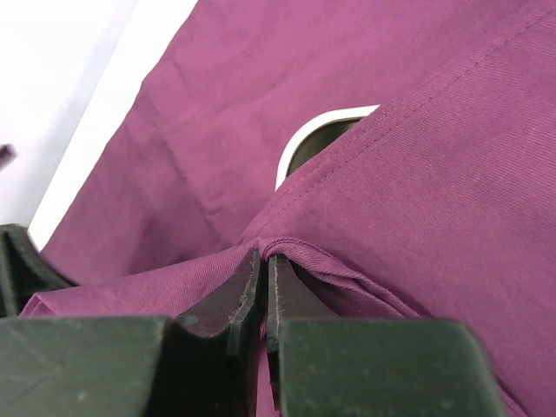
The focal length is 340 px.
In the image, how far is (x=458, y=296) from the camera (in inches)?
5.41

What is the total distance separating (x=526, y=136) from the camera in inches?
5.14

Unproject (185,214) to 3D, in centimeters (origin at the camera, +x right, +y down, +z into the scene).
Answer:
(-7.4, 0.2, 27.0)

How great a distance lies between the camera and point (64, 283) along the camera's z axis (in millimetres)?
191

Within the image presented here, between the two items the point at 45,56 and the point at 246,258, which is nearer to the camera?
the point at 246,258

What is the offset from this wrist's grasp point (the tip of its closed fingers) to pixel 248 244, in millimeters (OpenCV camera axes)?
(-9, -5, 0)

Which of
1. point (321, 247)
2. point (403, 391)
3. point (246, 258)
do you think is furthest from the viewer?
point (321, 247)

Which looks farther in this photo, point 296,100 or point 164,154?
point 164,154

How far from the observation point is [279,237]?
0.463ft

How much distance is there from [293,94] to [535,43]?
130 mm

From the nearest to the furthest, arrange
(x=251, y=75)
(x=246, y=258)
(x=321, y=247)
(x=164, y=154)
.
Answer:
(x=246, y=258) → (x=321, y=247) → (x=251, y=75) → (x=164, y=154)

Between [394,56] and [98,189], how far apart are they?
317 millimetres

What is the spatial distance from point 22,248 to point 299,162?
15.1 cm

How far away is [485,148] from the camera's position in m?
0.137

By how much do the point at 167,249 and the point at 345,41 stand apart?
0.200m

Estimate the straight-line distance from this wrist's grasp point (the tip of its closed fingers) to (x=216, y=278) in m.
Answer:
0.025

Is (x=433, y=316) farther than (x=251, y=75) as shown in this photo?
No

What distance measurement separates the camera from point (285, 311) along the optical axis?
8.0 centimetres

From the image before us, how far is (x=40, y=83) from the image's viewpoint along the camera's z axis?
0.397m

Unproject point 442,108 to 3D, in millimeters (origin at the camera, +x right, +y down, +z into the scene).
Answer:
(66, -42, 138)

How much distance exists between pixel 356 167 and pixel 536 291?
3.20 inches

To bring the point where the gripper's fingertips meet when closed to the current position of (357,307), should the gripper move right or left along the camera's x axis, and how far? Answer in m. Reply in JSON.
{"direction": "right", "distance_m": 0.038}

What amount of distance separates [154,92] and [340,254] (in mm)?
261

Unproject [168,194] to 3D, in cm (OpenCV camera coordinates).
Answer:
(-9.3, -1.4, 28.7)

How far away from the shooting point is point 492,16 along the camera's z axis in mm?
159

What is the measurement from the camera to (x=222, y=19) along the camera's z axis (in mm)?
279

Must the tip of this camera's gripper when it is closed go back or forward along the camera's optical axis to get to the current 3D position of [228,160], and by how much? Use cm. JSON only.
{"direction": "forward", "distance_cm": 10.3}
